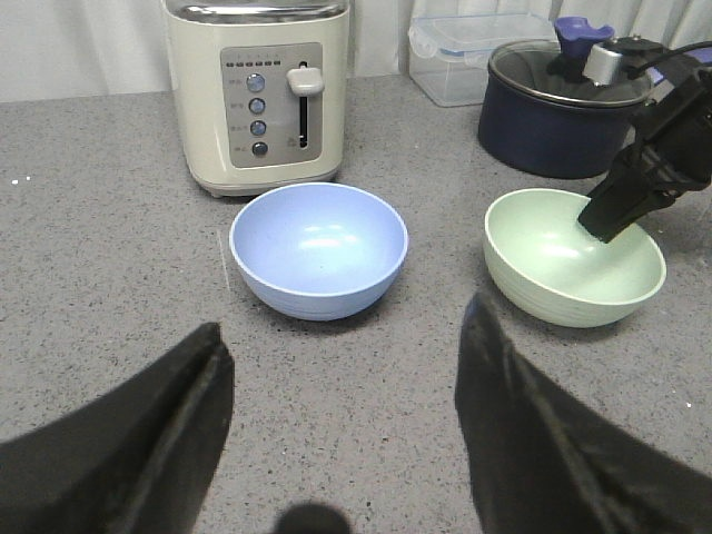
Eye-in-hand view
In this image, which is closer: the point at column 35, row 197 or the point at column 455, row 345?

the point at column 455, row 345

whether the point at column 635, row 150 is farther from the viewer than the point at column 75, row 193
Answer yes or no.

no

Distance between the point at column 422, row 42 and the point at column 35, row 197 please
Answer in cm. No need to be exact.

48 centimetres

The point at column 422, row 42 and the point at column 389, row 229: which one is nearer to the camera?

the point at column 389, row 229

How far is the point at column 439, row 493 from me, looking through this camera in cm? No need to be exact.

32 centimetres

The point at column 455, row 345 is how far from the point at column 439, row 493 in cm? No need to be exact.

11 centimetres

